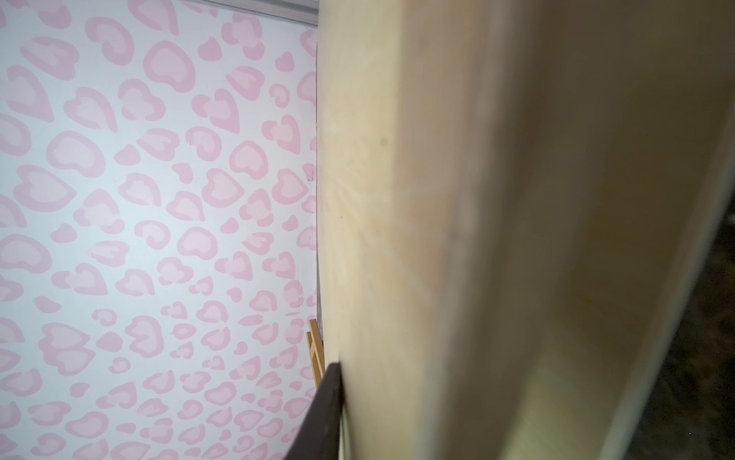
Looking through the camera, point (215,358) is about 627 millimetres away.
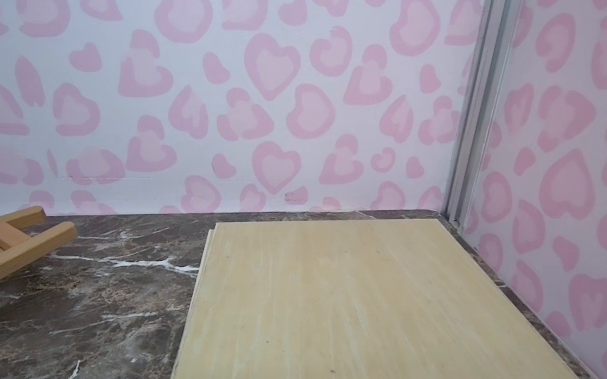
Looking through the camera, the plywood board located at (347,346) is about 260 millimetres away.
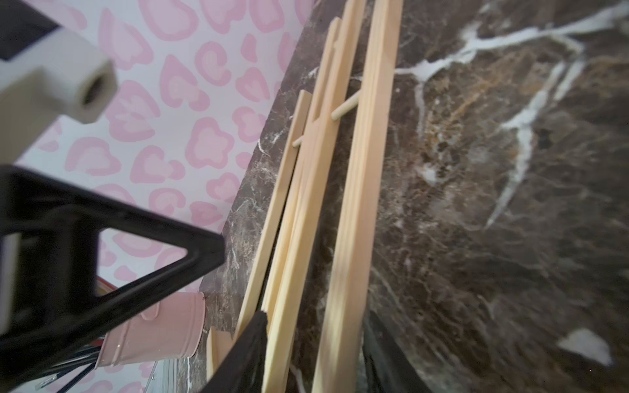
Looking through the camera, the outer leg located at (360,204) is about 100 millimetres away.
